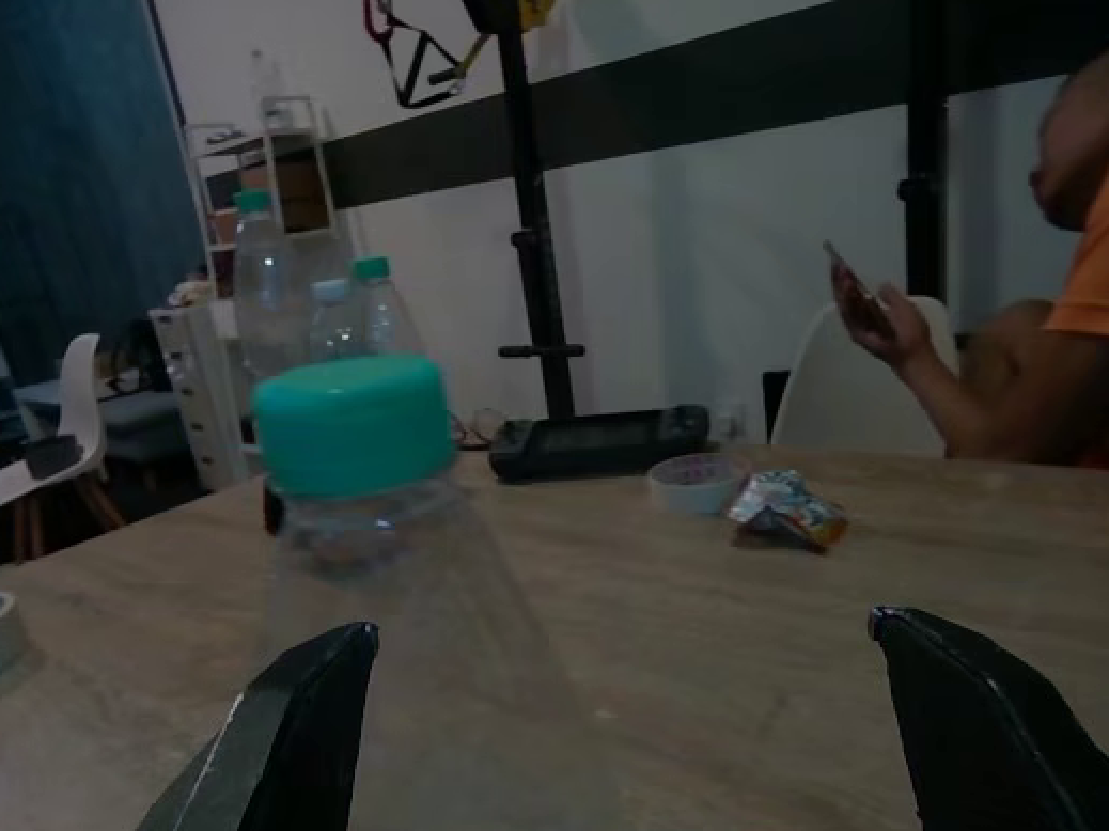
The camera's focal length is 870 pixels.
1. If a lamp at the camera lit two equally pale objects, which would get more light, the bottle @ (272, 312) or the teal cap @ (357, 426)?
The teal cap
2. With two side-by-side cameras at this spot, which would have the smaller pixel offset between views: the teal cap @ (357, 426) or the bottle @ (272, 312)?
The bottle
